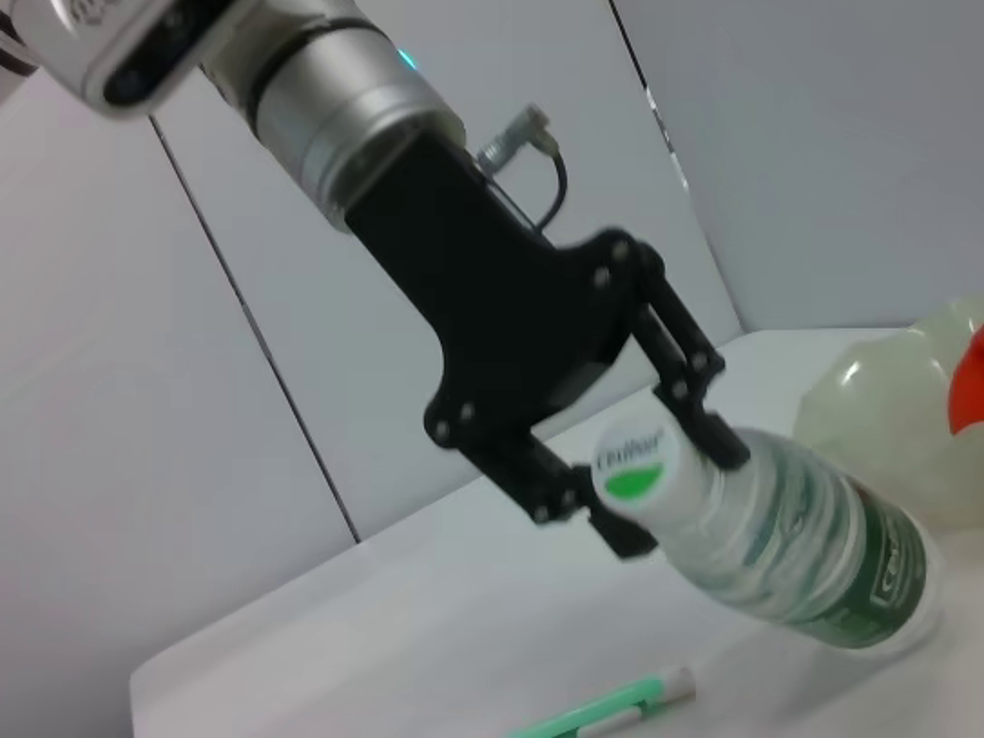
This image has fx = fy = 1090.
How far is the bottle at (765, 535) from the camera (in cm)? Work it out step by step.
Actual size ≈ 5.9 cm
Opposite edges: (730, 607), (807, 453)
Size in the image = √((807 − 730)² + (607 − 453)²) = 172 px
Distance from the camera = focal length × actual size ÷ size in the image = 1090 × 5.9 ÷ 172 = 37.4 cm
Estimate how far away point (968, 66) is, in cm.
68.6
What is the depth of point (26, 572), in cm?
81.0
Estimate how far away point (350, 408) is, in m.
0.901
